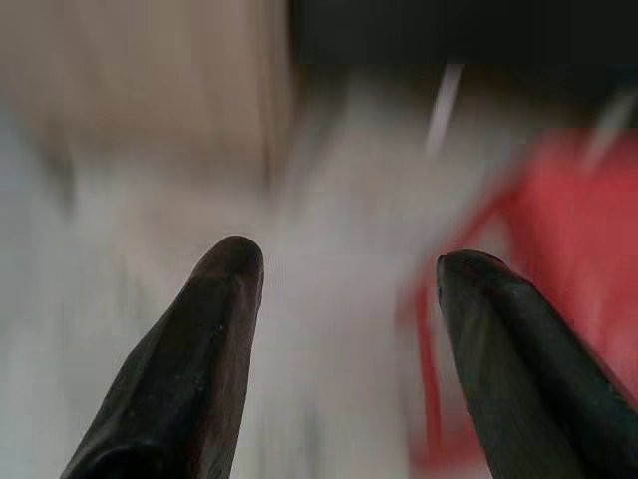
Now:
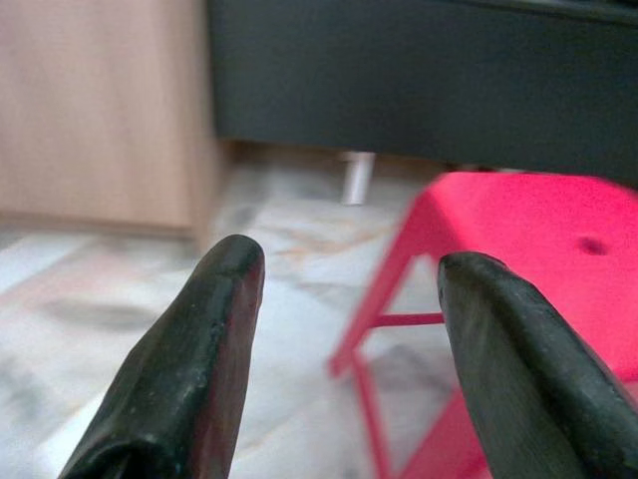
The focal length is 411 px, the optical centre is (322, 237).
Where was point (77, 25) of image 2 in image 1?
out of view
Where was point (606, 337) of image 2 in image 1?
out of view
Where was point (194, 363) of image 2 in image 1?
on the gripper
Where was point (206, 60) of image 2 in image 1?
out of view
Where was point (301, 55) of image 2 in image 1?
out of view
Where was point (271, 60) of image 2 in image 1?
out of view
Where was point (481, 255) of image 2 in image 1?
on the gripper
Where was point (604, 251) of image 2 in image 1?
out of view
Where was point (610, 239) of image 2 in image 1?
out of view
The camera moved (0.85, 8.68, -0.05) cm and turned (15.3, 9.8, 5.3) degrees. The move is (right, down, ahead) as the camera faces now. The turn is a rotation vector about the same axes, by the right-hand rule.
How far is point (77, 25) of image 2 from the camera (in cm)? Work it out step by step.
Same point in image 1: out of view, so can't triangulate
Depth ≈ 60.8 cm
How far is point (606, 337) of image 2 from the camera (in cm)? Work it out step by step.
Same point in image 1: out of view, so can't triangulate
Depth ≈ 30.5 cm
